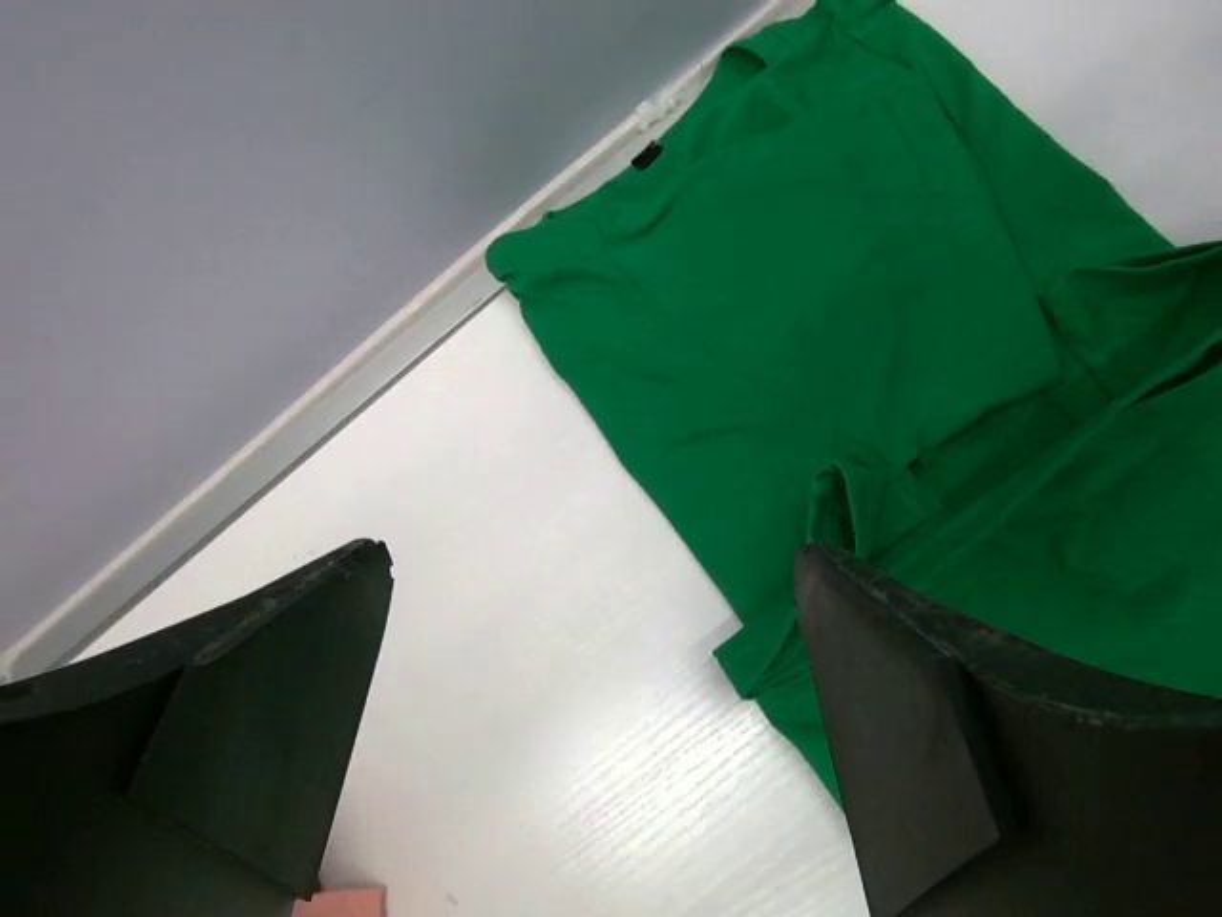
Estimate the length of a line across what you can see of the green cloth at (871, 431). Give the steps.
True size ≈ 23.5 cm
Edges: (686, 540), (1183, 250)
Size in pixels = √((1183 - 686)² + (540 - 250)²) = 575 px
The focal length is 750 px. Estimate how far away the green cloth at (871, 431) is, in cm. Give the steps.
Depth = focal length × true size / size in pixels = 750 × 23.5 / 575 = 30.7 cm
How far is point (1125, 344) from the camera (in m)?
0.304
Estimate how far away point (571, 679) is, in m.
0.354
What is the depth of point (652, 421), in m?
0.361
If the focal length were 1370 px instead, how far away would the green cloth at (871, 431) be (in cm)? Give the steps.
Depth = focal length × true size / size in pixels = 1370 × 23.5 / 575 = 56.0 cm
